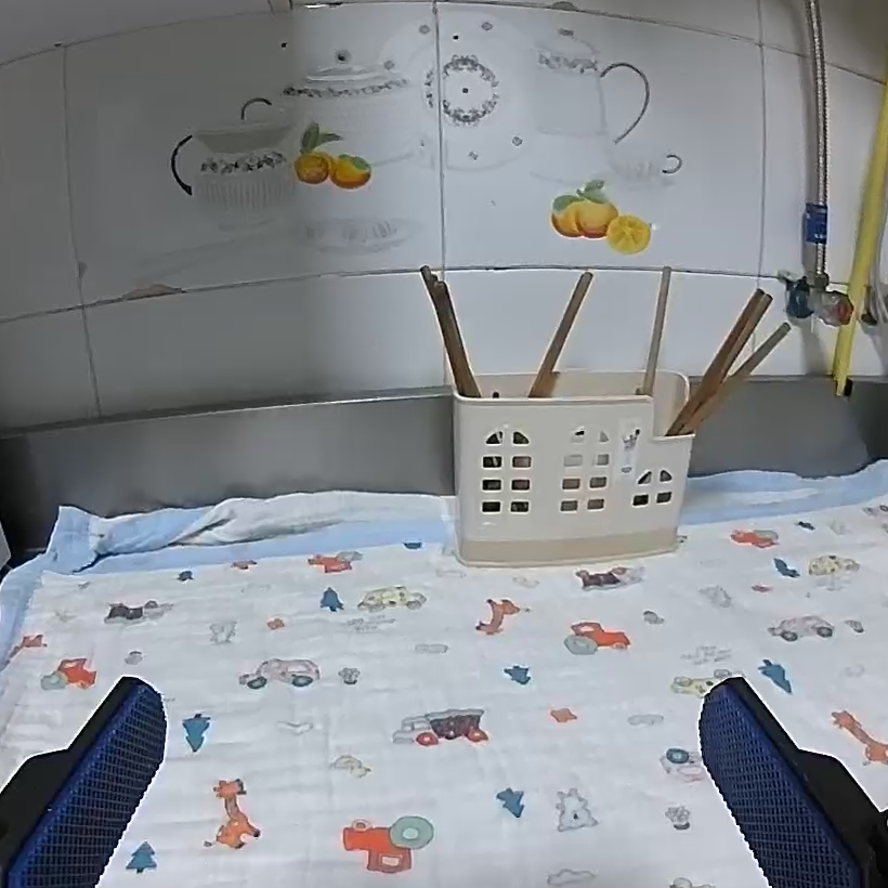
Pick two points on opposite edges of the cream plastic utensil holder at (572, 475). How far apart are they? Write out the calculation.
Real size ≈ 15.5 cm
Opposite edges: (572, 371), (576, 560)
Apparent size = √((576 - 572)² + (560 - 371)²) = 189 px
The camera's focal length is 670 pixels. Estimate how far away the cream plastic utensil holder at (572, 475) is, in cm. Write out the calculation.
Distance from the camera = focal length × real size / apparent size = 670 × 15.5 / 189 = 54.9 cm
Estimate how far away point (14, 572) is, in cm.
51.4
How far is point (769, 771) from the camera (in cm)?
8.3
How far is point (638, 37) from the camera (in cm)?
49.2
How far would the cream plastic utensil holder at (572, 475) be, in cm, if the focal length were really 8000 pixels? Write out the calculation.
Distance from the camera = focal length × real size / apparent size = 8000 × 15.5 / 189 = 656.1 cm
